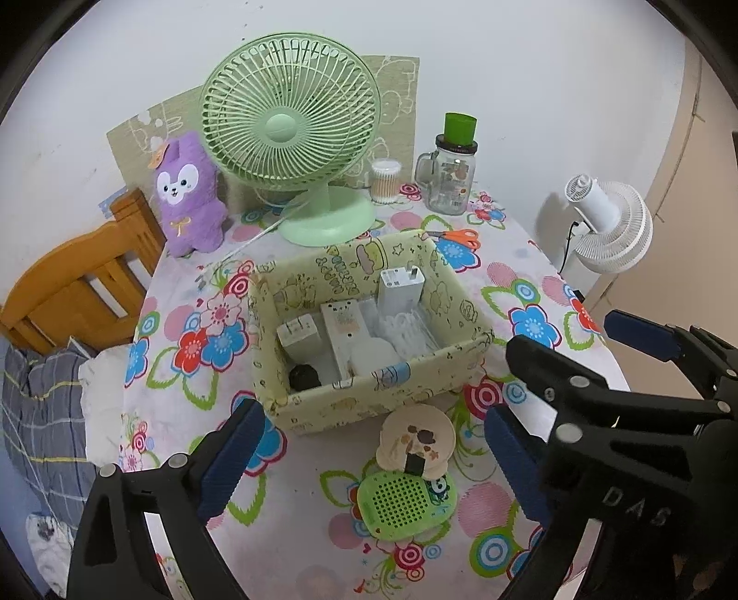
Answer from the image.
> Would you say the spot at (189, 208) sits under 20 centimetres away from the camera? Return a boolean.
False
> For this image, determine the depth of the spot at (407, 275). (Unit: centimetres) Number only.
30.9
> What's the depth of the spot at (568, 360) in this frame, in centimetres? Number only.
8.6
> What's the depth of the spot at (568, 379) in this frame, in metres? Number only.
0.078
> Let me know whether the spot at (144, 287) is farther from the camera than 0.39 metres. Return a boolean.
True
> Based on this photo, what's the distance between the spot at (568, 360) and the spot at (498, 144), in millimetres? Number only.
643
